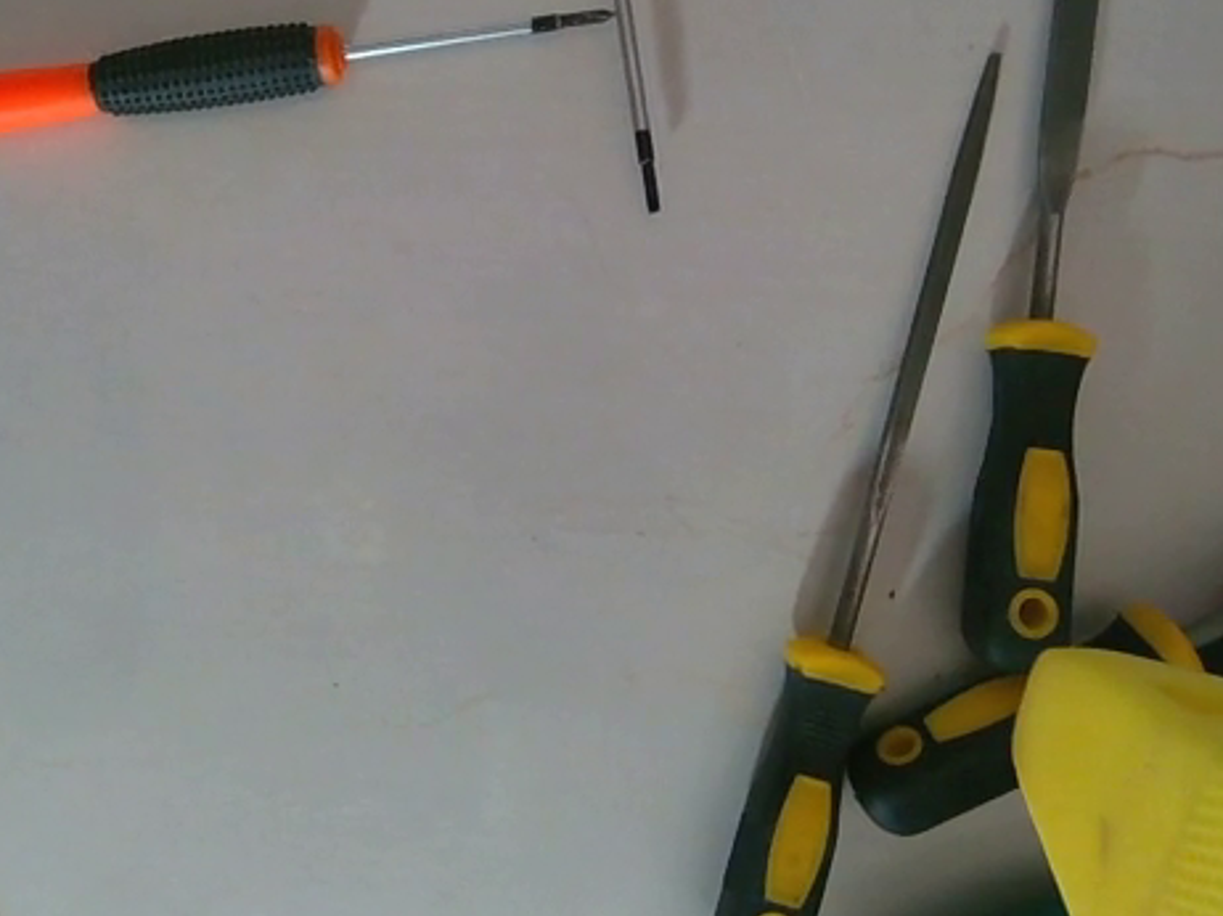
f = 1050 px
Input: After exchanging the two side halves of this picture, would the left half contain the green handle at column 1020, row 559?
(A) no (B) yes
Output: B
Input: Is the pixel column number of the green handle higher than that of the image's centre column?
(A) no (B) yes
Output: B
